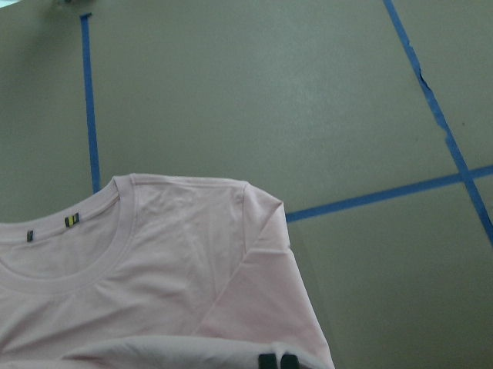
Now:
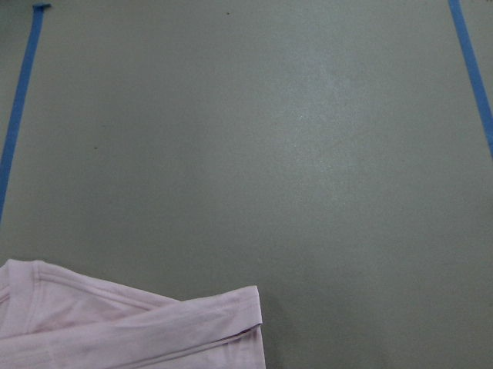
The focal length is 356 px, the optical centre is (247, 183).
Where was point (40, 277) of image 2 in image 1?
[136, 183]
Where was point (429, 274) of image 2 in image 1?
[377, 129]
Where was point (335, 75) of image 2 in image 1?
[296, 22]
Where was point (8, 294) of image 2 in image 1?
[118, 196]
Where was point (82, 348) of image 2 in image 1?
[173, 214]
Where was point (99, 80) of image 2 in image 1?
[139, 58]
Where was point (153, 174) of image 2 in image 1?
[191, 108]
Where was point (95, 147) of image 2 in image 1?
[148, 100]
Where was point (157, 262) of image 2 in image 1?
[207, 158]
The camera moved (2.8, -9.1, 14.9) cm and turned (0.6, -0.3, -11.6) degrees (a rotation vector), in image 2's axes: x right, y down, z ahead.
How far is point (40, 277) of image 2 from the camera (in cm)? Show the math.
Match in image 1: (136, 183)
Lens distortion: small
Without the rotation = (136, 183) rotated by (-0.6, 0.3, 11.6) degrees = (140, 165)
Disparity in y = 165 - 277 = -112 px
Pixels from centre = 165 - 183 = -18 px
Depth = (focal length × move down - pixels from centre × move ahead) / disparity = (356 × (-9.1) - (-18) × 14.9) / (-112) = (-3239.6 - (-268.2)) / (-112) = -2971.4 / (-112) = 26.5 cm
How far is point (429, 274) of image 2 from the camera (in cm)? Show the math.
Match in image 1: (377, 129)
Lens distortion: small
Without the rotation = (377, 129) rotated by (-0.6, 0.3, 11.6) degrees = (387, 160)
Disparity in y = 160 - 274 = -114 px
Pixels from centre = 160 - 183 = -23 px
Depth = (focal length × move down - pixels from centre × move ahead) / disparity = (356 × (-9.1) - (-23) × 14.9) / (-114) = (-3239.6 - (-342.7)) / (-114) = -2896.9 / (-114) = 25.4 cm
